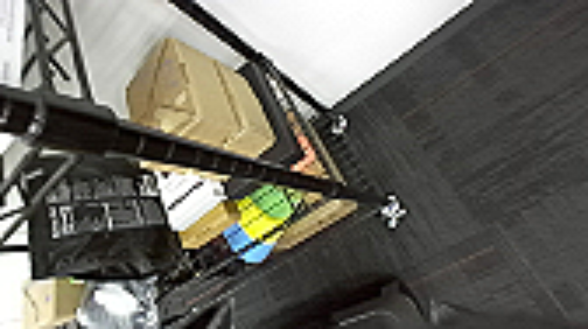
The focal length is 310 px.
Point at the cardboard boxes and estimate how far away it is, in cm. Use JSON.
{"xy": [197, 96], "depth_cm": 46.6}
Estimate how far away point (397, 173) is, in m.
1.042
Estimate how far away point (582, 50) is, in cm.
84.4
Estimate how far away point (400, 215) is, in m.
0.990
